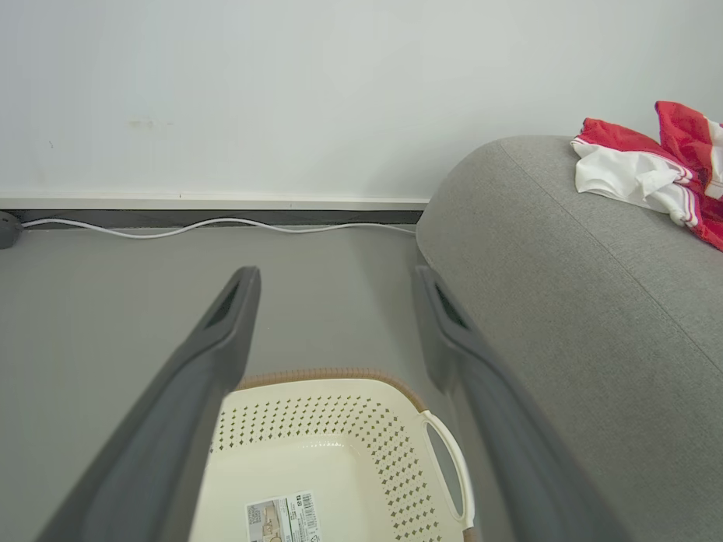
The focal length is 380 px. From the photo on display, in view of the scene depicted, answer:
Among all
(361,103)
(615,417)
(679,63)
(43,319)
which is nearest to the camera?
(615,417)

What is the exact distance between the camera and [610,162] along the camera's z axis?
460mm

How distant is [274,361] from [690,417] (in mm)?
436

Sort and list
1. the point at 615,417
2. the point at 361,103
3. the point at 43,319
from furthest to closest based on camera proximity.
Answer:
the point at 361,103 → the point at 43,319 → the point at 615,417

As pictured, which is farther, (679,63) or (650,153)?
(679,63)

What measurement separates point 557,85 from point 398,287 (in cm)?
44.6

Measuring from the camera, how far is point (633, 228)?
42.4 centimetres

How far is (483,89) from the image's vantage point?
631 millimetres

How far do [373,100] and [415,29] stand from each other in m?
0.11

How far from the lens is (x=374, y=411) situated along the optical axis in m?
0.43

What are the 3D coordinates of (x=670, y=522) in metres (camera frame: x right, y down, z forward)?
(0.269, 0.220, 0.347)

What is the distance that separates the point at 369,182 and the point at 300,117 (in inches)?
7.81

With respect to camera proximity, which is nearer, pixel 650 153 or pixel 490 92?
pixel 650 153

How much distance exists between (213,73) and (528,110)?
545 mm

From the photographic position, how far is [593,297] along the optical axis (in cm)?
40.4

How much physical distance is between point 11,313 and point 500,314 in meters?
0.62

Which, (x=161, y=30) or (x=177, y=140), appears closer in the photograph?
(x=161, y=30)

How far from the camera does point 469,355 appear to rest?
8.5 centimetres

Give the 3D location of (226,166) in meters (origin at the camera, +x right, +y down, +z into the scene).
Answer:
(-0.207, -0.163, 0.570)

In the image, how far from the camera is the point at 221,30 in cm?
42.6

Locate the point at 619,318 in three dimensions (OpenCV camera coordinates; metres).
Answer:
(0.246, 0.045, 0.385)

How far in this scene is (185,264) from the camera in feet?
1.87

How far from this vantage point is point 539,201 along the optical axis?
1.521 ft
